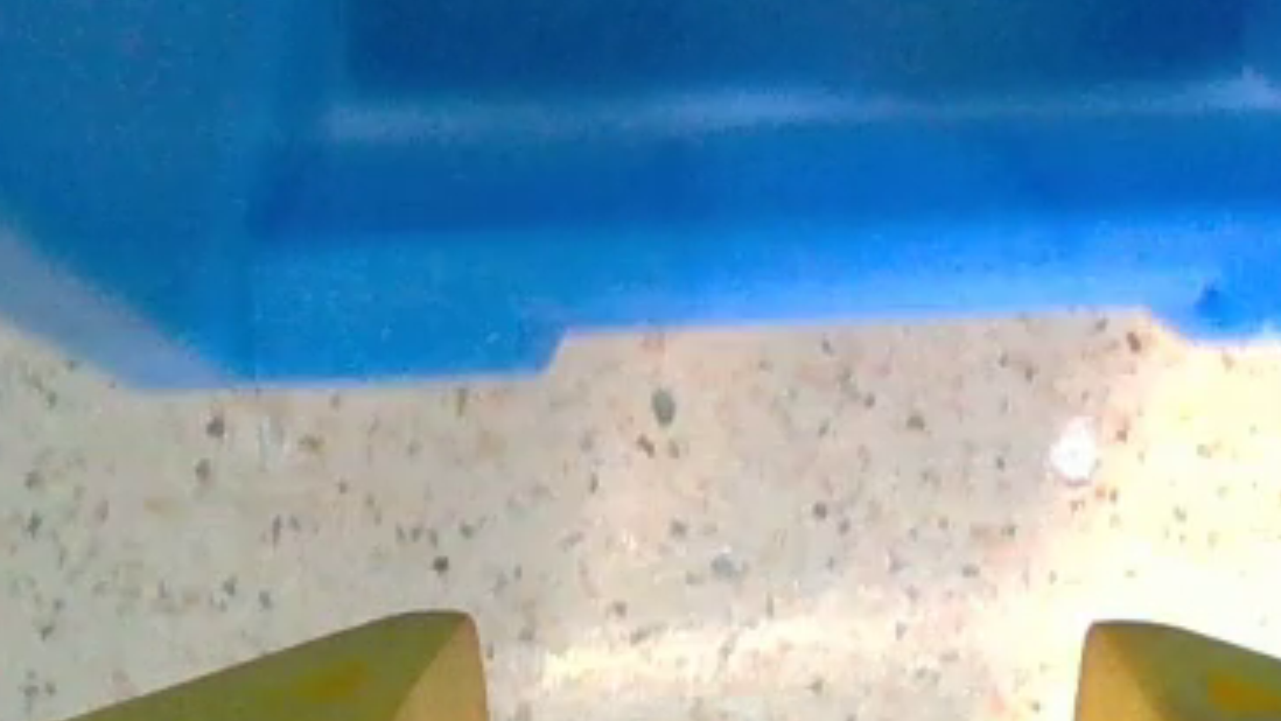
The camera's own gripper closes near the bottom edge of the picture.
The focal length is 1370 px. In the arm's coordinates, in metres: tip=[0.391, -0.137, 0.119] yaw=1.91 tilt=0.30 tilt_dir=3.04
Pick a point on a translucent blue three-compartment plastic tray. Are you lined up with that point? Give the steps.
Translucent blue three-compartment plastic tray: at (796, 229)
Where the gripper would land: (686, 284)
Error right in the picture ≈ 0.008 m
Error up in the picture ≈ 0.020 m
Picture right, in the arm's axes = (cos(yaw), sin(yaw)) = (cos(1.91), sin(1.91)) = (-0.333, 0.943)
Picture up, in the arm's axes = (-sin(yaw), cos(yaw)) = (-0.943, -0.333)
Move = error right × picture right + error up × picture up = 0.008 × (-0.333, 0.943) + 0.020 × (-0.943, -0.333) = (-0.022, 0.001) m
New position = tip + move = (0.391, -0.137) + (-0.022, 0.001) = (0.369, -0.136) m
Distance to move = √((-0.022)² + 0.001²) = 0.022 m
Lined up (within 0.02 m)? 0.022 ≥ 0.02, so no
